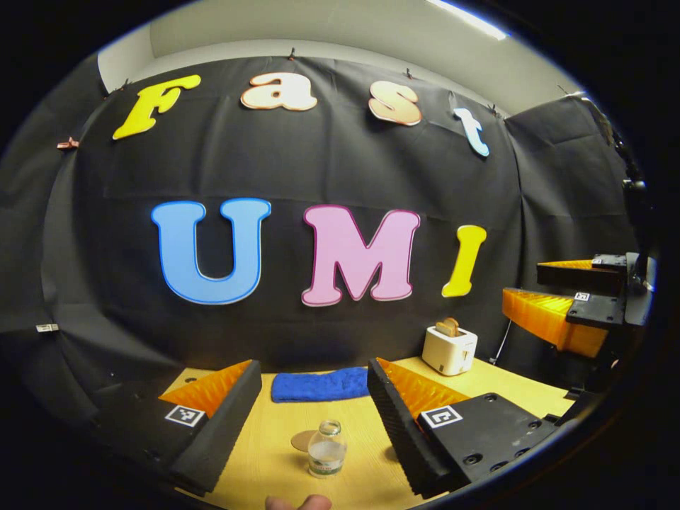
Give me the range from the camera to the spot at pixel (392,370). Answer in centimetres. Answer in JSON. Answer: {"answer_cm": 12.5}
What's the depth to the spot at pixel (373,134)? Answer in centimetres. Answer in JSON. Answer: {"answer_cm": 61.4}
Checking: how far is the spot at pixel (170,344) from my camera right now? Answer in centimetres. Answer in JSON. Answer: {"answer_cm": 52.1}
Let me check the distance from the spot at pixel (170,344) to the spot at pixel (373,134). Answer in centimetres. Answer in JSON. Answer: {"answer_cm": 98.5}
Quick one: the spot at pixel (478,352) or the spot at pixel (281,342), which is farther out from the camera? Answer in JSON. Answer: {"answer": "spot at pixel (478,352)"}
Camera distance of the spot at pixel (516,251)? Answer in centimetres. Answer in JSON. Answer: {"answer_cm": 84.1}
What's the distance from my viewpoint to the spot at pixel (213,312)? Answer in centimetres. Answer in JSON. Answer: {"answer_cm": 54.5}
